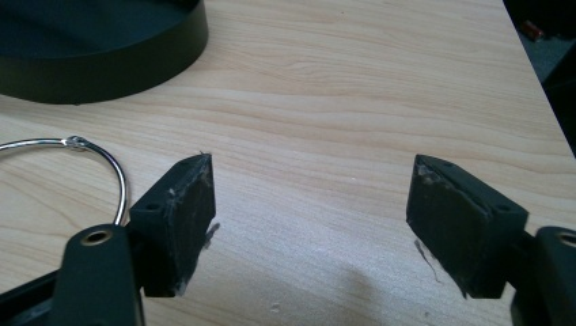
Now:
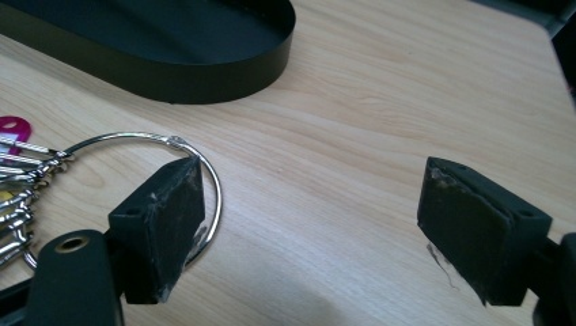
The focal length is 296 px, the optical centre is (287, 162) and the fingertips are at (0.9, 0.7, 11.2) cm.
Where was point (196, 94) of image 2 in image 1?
[104, 88]
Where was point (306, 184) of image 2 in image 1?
[224, 161]
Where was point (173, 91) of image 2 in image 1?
[76, 89]
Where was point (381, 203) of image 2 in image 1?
[310, 166]
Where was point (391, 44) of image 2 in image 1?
[321, 6]
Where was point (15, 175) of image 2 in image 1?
out of view
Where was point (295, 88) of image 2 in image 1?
[215, 67]
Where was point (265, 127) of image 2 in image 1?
[181, 111]
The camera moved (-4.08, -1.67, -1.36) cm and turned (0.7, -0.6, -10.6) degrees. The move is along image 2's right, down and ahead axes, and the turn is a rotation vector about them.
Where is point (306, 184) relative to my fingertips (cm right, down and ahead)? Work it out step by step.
In image 1: (224, 161)
Lens distortion: small
With the camera's turn undone = (224, 161) rotated by (-0.7, 0.6, 10.6) degrees = (228, 153)
Shift in x = 228 - 306 = -78 px
Pixels from centre = 228 - 287 = -59 px
Depth = (focal length · move right - pixels from centre · move ahead) / shift = (296 · (-4.08) - (-59) · (-1.36)) / (-78) = (-1207.68 - 80.24) / (-78) = -1287.92 / (-78) = 16.5 cm
Right of the camera = (x - centre x) · depth / focal length = (306 - 287) · 16.5 / 296 = 1.1 cm
Down from the camera = (y - centre y) · depth / focal length = (184 - 162) · 16.5 / 296 = 1.2 cm
Offset = (right, down, depth) - fingertips = (1.1, 1.2, 16.5) - (0.9, 0.7, 11.2) = (0.2, 0.5, 5.3) cm
Between the fingers? no
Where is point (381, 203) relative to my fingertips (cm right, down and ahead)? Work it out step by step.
In image 1: (310, 166)
Lens distortion: small
With the camera's turn undone = (310, 166) rotated by (-0.7, 0.6, 10.6) degrees = (312, 174)
Shift in x = 312 - 381 = -69 px
Pixels from centre = 312 - 287 = 25 px
Depth = (focal length · move right - pixels from centre · move ahead) / shift = (296 · (-4.08) - 25 · (-1.36)) / (-69) = (-1207.68 - (-34)) / (-69) = -1173.68 / (-69) = 17.0 cm
Right of the camera = (x - centre x) · depth / focal length = (381 - 287) · 17.0 / 296 = 5.4 cm
Down from the camera = (y - centre y) · depth / focal length = (203 - 162) · 17.0 / 296 = 2.4 cm
Offset = (right, down, depth) - fingertips = (5.4, 2.4, 17.0) - (0.9, 0.7, 11.2) = (4.5, 1.7, 5.8) cm
Between the fingers? no
